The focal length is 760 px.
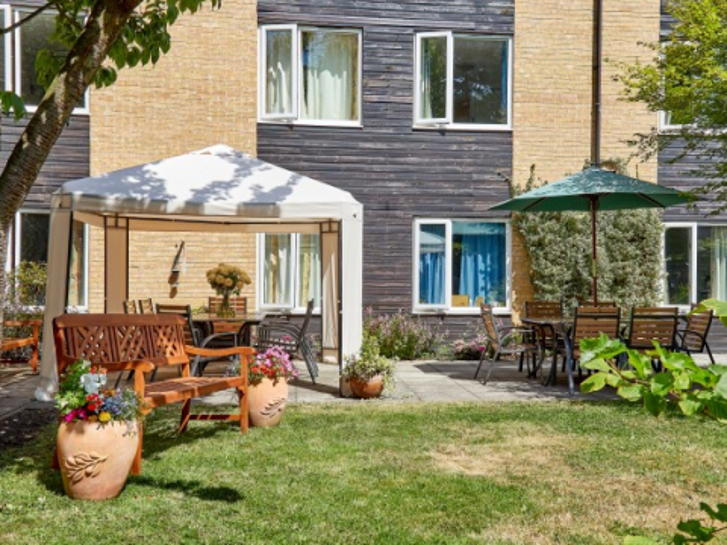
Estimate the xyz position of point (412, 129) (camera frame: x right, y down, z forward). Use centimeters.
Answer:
(87, -251, 1320)

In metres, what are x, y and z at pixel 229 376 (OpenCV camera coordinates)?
(-1.26, 0.98, 7.19)

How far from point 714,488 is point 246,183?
6.02 m

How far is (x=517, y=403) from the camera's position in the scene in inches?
314

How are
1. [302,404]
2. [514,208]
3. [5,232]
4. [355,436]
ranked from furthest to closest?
[514,208] > [302,404] > [355,436] > [5,232]

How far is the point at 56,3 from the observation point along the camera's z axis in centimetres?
541

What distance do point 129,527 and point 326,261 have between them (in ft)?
24.1

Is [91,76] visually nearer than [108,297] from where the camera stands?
Yes

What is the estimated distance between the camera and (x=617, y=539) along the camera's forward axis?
3.84 metres

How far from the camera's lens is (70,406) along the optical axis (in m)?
4.61

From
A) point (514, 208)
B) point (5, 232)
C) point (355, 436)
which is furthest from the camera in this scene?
point (514, 208)

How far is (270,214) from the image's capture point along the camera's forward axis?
8588 millimetres

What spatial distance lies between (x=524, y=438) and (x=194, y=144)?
333 inches

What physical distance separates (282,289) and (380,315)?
1765 millimetres

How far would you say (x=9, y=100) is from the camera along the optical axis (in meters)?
3.91

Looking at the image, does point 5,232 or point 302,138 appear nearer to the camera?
point 5,232

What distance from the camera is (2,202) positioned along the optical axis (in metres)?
4.24

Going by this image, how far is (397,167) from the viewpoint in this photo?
13.1m

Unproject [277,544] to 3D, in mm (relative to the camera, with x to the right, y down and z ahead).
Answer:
(-426, 1358, 3796)

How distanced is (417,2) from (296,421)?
8.89m

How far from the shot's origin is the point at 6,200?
4.25 metres

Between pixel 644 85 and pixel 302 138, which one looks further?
pixel 302 138

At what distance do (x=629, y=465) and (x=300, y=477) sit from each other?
235 cm
